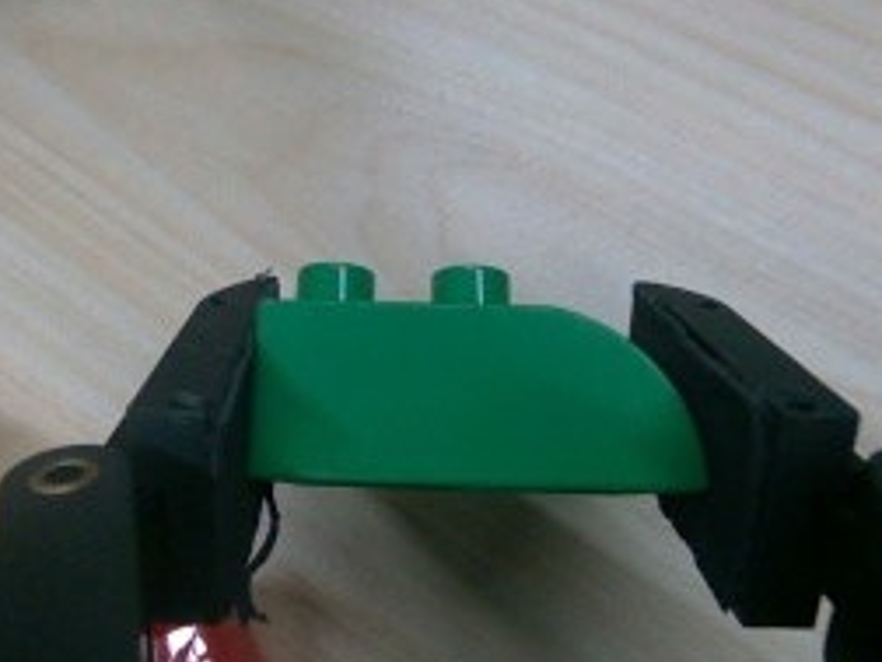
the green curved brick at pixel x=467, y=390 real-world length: 44 millimeters
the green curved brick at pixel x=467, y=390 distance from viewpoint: 79 millimeters
